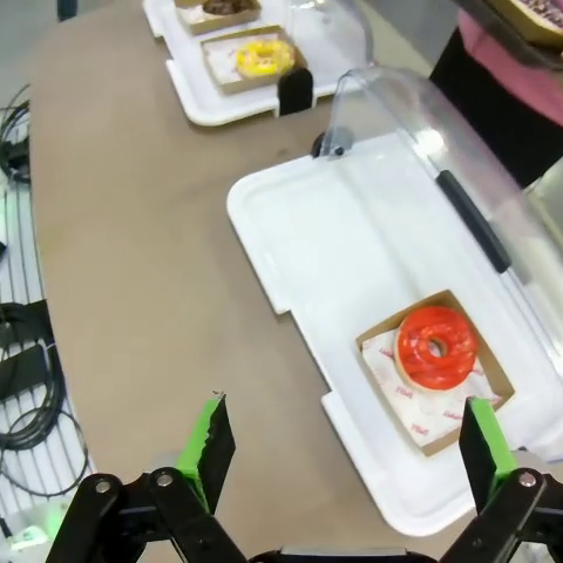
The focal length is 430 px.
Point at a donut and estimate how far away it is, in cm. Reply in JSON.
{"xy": [436, 345], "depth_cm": 45.9}
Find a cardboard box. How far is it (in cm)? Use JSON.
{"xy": [499, 384], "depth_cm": 44.4}
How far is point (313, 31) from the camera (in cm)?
54.8
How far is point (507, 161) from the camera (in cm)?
84.8
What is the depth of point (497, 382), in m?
0.446
